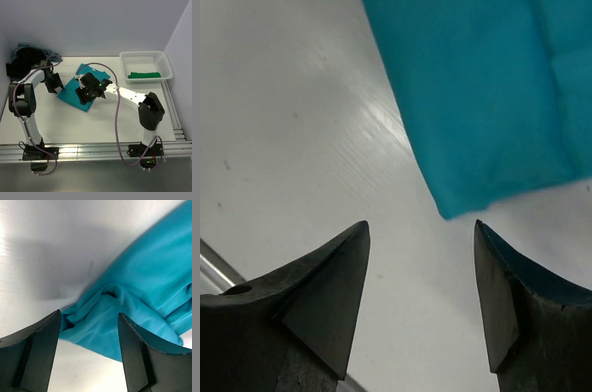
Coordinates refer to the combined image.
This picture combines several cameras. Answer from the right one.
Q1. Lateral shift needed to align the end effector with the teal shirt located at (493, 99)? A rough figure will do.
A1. Right 44 millimetres.

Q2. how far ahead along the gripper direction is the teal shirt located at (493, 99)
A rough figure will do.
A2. 102 millimetres.

